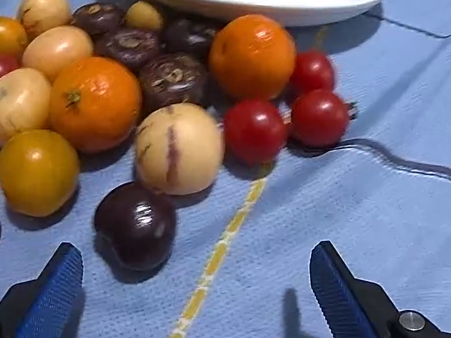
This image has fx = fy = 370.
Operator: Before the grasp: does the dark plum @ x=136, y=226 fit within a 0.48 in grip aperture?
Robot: No.
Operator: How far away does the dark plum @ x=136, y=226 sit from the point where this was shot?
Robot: Approximately 128 mm.
